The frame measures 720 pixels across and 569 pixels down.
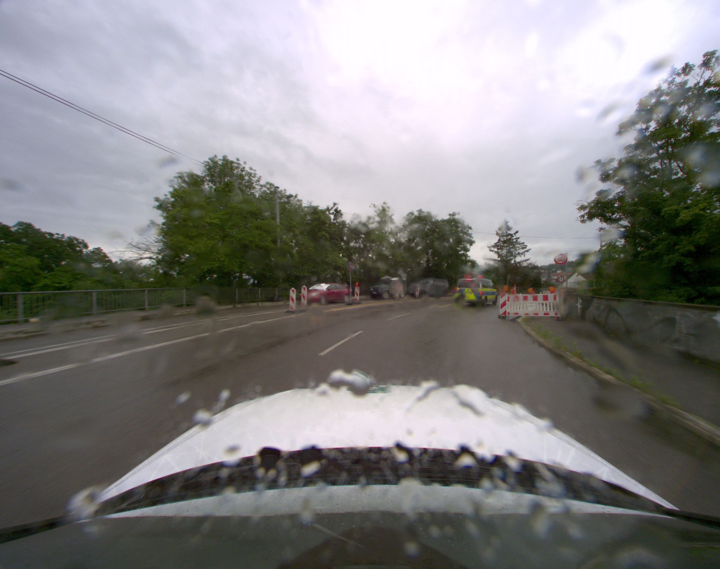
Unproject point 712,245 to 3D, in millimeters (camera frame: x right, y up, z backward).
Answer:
(16557, 1751, -12857)

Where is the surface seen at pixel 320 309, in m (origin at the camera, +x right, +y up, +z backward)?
(-2.57, -1.50, -15.42)

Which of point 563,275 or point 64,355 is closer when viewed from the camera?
point 64,355

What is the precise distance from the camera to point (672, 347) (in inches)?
207

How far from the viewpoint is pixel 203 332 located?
8254 millimetres

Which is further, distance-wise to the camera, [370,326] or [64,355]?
[370,326]

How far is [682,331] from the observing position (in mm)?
5048

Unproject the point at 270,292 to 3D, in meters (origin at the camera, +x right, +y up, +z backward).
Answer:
(-7.59, -0.76, -21.56)

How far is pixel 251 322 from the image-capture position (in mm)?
10147

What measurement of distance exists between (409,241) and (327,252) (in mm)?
14679

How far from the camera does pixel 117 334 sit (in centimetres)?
779

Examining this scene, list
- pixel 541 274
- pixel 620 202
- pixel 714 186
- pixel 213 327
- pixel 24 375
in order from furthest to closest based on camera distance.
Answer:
pixel 541 274 > pixel 620 202 > pixel 714 186 > pixel 213 327 > pixel 24 375

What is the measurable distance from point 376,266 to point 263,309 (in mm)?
14304

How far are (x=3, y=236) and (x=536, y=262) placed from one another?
7379 cm

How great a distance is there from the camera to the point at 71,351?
5976 mm

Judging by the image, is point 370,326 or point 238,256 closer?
point 370,326

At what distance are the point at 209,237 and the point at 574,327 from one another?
20.2 m

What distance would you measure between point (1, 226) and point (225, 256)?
2079 inches

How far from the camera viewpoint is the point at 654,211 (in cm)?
1410

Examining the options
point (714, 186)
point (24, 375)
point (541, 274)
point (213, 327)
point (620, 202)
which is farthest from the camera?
point (541, 274)

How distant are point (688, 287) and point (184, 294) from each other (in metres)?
25.9

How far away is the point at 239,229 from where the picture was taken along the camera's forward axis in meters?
18.2

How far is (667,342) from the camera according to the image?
5372 mm
